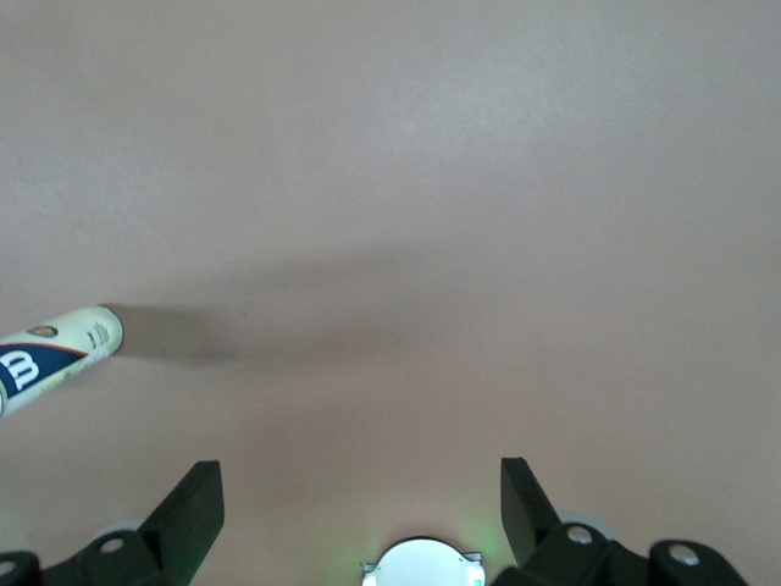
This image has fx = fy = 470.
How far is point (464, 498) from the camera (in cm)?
69.9
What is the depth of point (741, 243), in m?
0.59
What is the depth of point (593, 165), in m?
0.58
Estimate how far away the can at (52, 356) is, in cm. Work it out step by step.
True span ≈ 6.7 cm
Endpoints: (35, 326), (65, 377)
Apparent span = sqrt((65 - 35)^2 + (377 - 326)^2) = 59 px
Depth = focal length * true span / apparent span = 470 * 6.7 / 59 = 53.4 cm
